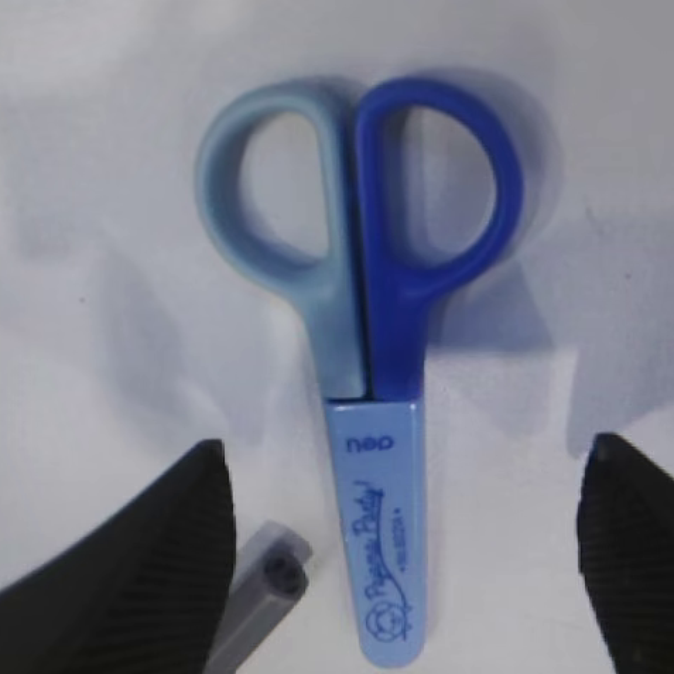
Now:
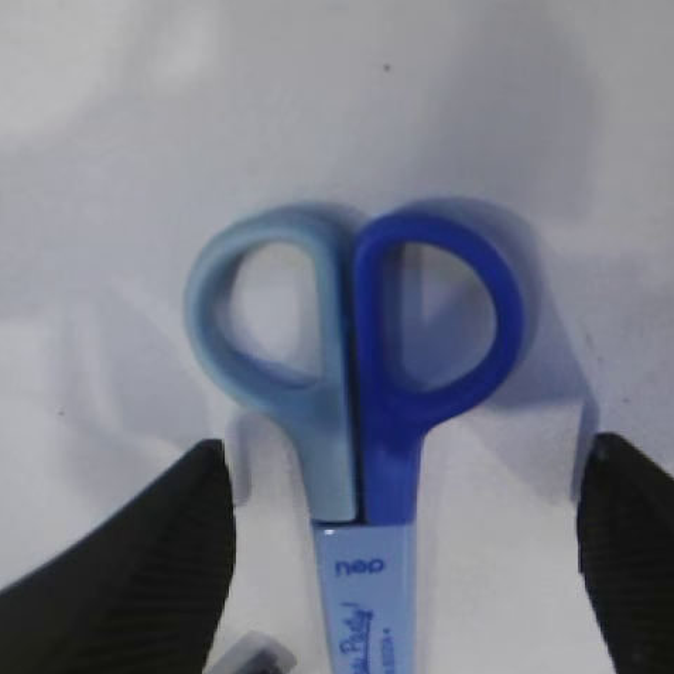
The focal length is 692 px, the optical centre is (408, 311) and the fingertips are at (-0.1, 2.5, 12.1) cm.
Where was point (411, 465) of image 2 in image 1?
[417, 340]
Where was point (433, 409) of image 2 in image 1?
[437, 281]
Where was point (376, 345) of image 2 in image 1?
[380, 216]
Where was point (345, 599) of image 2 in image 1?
[356, 477]
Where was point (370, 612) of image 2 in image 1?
[381, 491]
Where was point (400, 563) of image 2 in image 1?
[409, 441]
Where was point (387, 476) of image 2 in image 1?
[394, 352]
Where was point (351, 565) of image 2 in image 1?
[361, 443]
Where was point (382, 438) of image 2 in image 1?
[388, 313]
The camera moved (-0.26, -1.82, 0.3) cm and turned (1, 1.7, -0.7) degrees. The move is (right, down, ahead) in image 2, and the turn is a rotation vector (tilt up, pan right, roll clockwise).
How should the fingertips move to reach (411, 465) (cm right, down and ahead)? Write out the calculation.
Match in image 1: (417, 340)
Lens distortion: small
Corrected for the turn = (417, 340) rotated by (-1, -1.7, 0.7) degrees = (396, 352)
Disparity in y = 352 − 465 = -113 px
Pixels from centre = 352 − 311 = 41 px
Depth = (focal length × move down − pixels from centre × move ahead) / disparity = (692 × (-1.82) − 41 × 0.3) / (-113) = (-1259.44 − 12.3) / (-113) = -1271.74 / (-113) = 11.3 cm
Right of the camera = (x − centre x) × depth / focal length = (411 − 408) × 11.3 / 692 = 0.0 cm
Down from the camera = (y − centre y) × depth / focal length = (465 − 311) × 11.3 / 692 = 2.5 cm
Offset = (right, down, depth) − fingertips = (0.0, 2.5, 11.3) − (-0.1, 2.5, 12.1) = (0.1, 0.0, -0.8) cm
Would closing now pinch that exact spot? yes
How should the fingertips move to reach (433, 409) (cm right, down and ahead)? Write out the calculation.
Match in image 1: (437, 281)
Lens distortion: small
Corrected for the turn = (437, 281) rotated by (-1, -1.7, 0.7) degrees = (417, 293)
Disparity in y = 293 − 409 = -116 px
Pixels from centre = 293 − 311 = -18 px
Depth = (focal length × move down − pixels from centre × move ahead) / disparity = (692 × (-1.82) − (-18) × 0.3) / (-116) = (-1259.44 − (-5.4)) / (-116) = -1254.04 / (-116) = 10.8 cm
Right of the camera = (x − centre x) × depth / focal length = (433 − 408) × 10.8 / 692 = 0.4 cm
Down from the camera = (y − centre y) × depth / focal length = (409 − 311) × 10.8 / 692 = 1.5 cm
Offset = (right, down, depth) − fingertips = (0.4, 1.5, 10.8) − (-0.1, 2.5, 12.1) = (0.5, -1.0, -1.3) cm
Would closing now pinch that exact spot? maybe
